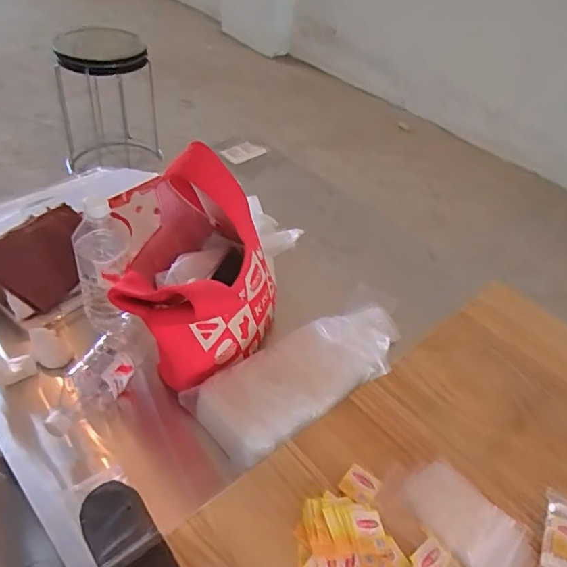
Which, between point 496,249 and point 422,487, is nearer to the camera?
point 422,487

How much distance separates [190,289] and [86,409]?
9.10 inches

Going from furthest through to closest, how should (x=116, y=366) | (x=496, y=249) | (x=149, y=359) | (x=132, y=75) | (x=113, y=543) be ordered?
1. (x=132, y=75)
2. (x=496, y=249)
3. (x=149, y=359)
4. (x=116, y=366)
5. (x=113, y=543)

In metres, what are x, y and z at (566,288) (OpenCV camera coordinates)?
(0.939, 0.014, 1.658)

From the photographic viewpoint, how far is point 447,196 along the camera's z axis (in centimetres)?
180.9

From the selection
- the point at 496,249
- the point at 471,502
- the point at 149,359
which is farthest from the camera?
the point at 496,249

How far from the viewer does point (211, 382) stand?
2.097 feet

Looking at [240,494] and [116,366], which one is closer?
[240,494]

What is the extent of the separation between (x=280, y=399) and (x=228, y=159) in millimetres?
679

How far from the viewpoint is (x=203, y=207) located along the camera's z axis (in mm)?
708

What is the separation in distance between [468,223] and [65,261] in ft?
4.45

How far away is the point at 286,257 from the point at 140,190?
0.30m

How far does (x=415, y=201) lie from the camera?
1.74 metres

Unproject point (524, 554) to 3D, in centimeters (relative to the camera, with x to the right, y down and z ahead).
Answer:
(25.3, 28.5, 53.4)

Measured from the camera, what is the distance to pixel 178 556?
51.3 centimetres

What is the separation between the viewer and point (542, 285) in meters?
1.64

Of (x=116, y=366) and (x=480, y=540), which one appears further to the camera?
(x=116, y=366)

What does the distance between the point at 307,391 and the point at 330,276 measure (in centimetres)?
31.9

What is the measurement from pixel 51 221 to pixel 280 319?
0.42 meters

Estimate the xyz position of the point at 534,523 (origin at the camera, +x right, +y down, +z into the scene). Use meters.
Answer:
(0.277, 0.265, 0.560)

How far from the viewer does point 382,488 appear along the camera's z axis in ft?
1.89

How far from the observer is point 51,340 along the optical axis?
2.326 ft

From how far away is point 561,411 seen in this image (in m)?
0.65
